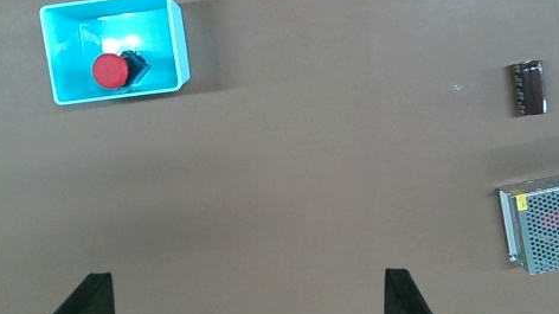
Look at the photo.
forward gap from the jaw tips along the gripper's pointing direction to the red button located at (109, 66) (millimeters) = 333
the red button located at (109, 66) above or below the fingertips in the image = above
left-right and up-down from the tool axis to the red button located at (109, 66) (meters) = left: 0.173; up: 0.077
